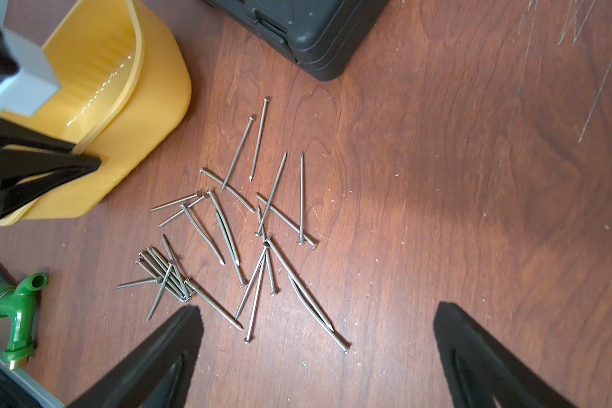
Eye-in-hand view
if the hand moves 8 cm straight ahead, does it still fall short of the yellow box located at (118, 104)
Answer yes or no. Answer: yes
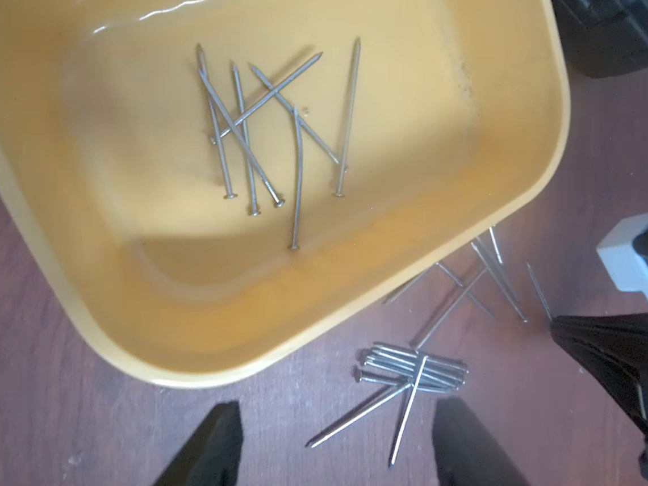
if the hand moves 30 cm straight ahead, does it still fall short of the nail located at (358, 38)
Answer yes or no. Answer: no
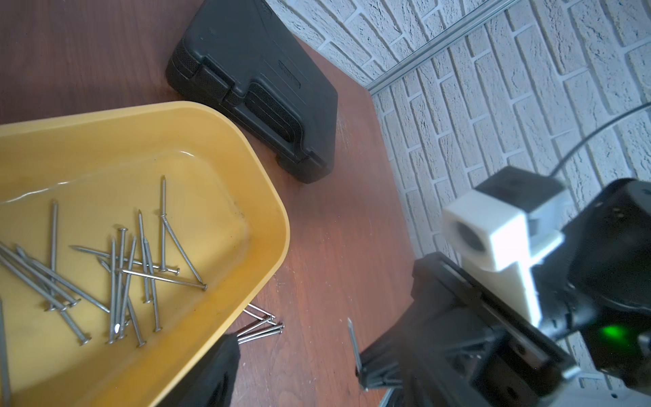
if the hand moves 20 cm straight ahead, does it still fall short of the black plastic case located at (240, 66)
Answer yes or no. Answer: yes
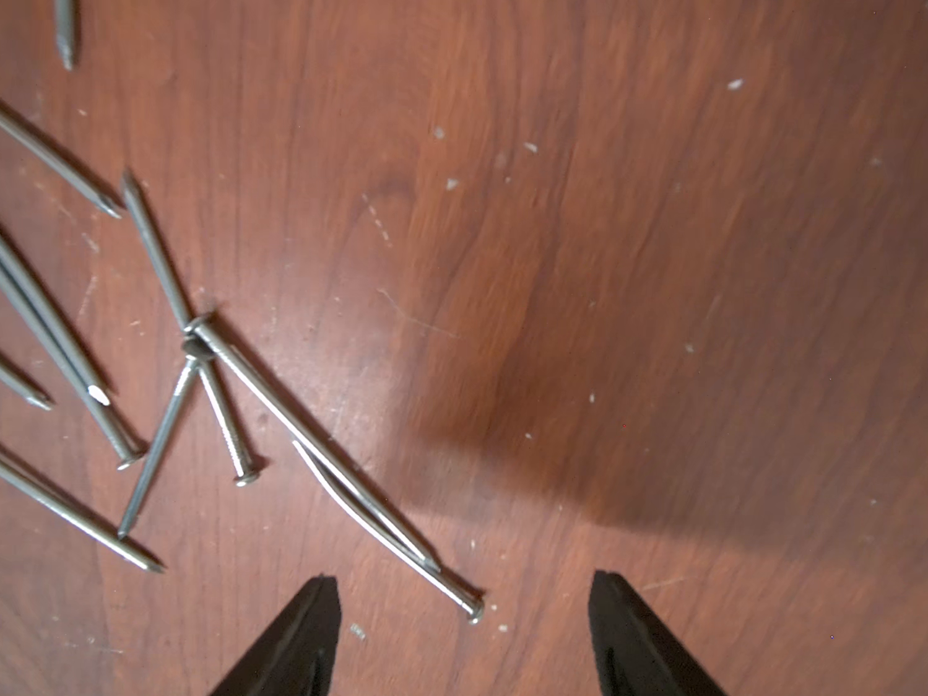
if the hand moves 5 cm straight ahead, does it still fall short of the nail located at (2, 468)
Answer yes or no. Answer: no
